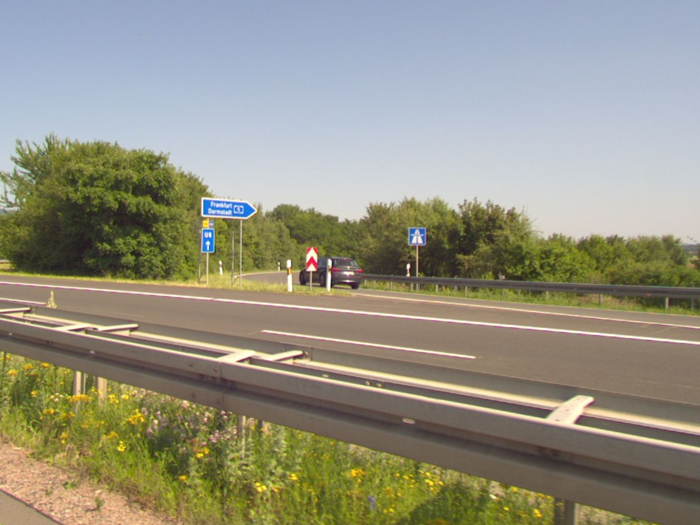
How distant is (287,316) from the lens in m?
13.5

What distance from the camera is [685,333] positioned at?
1194 centimetres

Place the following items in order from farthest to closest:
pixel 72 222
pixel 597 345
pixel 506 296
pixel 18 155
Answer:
pixel 18 155, pixel 72 222, pixel 506 296, pixel 597 345

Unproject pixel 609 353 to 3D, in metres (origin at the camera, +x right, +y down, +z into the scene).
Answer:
(3.71, 1.27, 9.59)

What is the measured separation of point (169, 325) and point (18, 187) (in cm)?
3899

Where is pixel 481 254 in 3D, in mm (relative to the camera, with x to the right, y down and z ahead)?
(6901, -472, 33904)

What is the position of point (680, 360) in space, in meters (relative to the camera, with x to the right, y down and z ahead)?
(4.45, 1.28, 9.17)

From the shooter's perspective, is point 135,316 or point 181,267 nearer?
point 135,316

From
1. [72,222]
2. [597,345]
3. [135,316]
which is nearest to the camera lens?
[597,345]

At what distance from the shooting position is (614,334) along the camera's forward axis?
11574mm

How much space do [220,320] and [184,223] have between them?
19.9 m

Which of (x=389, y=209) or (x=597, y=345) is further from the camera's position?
(x=389, y=209)

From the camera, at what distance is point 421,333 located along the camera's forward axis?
37.0ft

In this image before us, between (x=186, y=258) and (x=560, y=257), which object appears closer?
(x=560, y=257)

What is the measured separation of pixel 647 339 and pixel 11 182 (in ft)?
153

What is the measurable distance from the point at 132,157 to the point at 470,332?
28268 mm

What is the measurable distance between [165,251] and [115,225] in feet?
9.79

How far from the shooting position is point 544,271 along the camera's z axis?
1148 inches

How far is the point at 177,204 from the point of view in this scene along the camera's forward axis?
3191 cm

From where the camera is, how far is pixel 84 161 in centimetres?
3149

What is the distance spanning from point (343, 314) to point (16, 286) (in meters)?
15.9

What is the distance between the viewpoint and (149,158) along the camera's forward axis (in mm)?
29098

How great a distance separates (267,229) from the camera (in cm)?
7653
